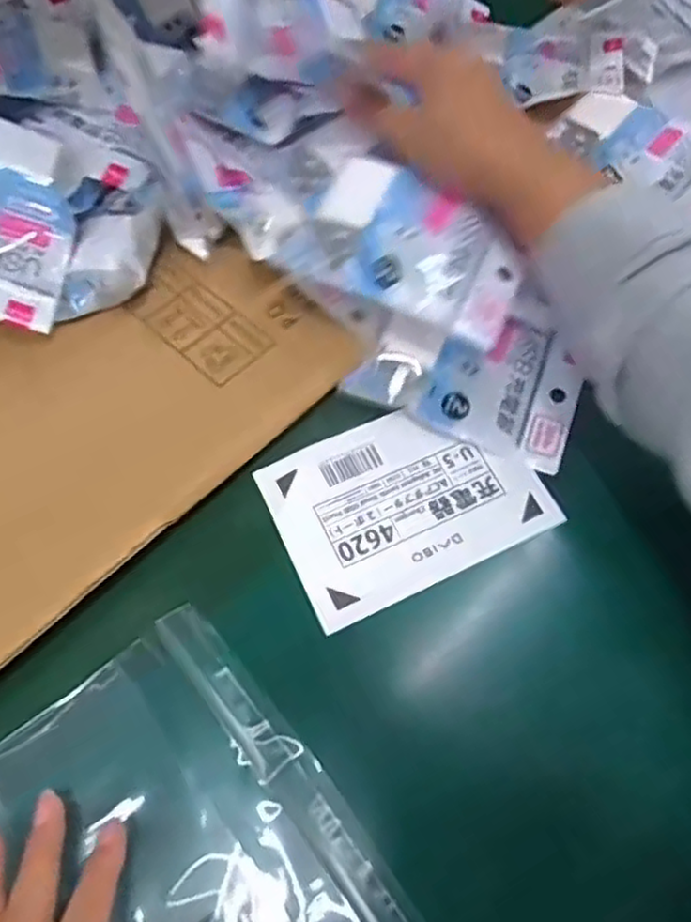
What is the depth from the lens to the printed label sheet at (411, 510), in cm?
39.6
